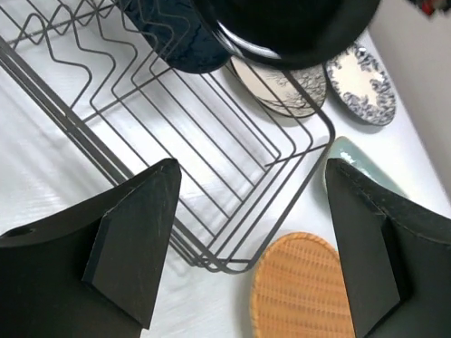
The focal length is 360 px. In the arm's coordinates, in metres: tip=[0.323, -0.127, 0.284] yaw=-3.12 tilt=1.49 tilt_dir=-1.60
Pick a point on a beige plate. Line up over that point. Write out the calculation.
Beige plate: pixel (300, 294)
Spot straight below the gripper: (103, 273)
Gap right in the image ≈ 0.235 m
Gap up in the image ≈ -0.001 m
Image right, in the arm's axes = (cos(yaw), sin(yaw)) = (cos(-3.12), sin(-3.12)) = (-1.000, -0.022)
Image up, in the arm's axes = (-sin(yaw), cos(yaw)) = (0.022, -1.000)
Move = gap right · image right + gap up · image up = 0.235 · (-1.000, -0.022) + (-0.001) · (0.022, -1.000) = (-0.235, -0.004) m
Goal = tip + move = (0.323, -0.127) + (-0.235, -0.004) = (0.088, -0.131) m
Distance to move = √((-0.235)² + (-0.004)²) = 0.235 m
Lined up already (within 0.02 m)? 0.235 ≥ 0.02, so no
